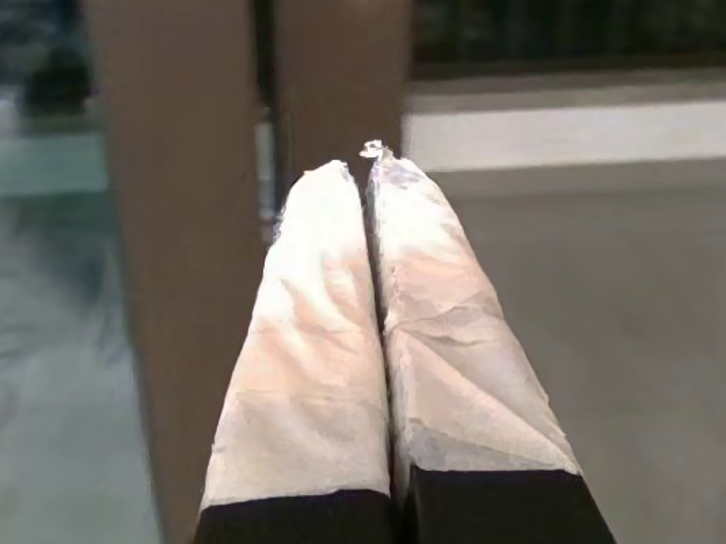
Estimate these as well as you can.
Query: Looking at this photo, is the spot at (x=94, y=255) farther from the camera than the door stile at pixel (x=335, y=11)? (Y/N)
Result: Y
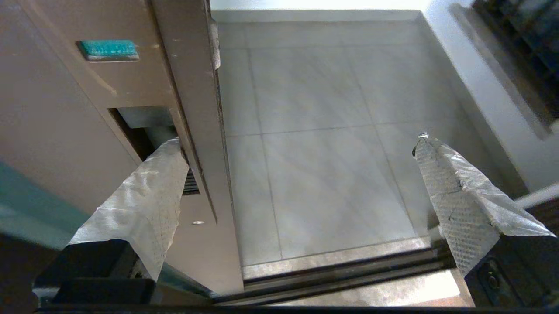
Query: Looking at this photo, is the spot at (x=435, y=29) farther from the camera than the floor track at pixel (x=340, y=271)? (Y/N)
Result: Y
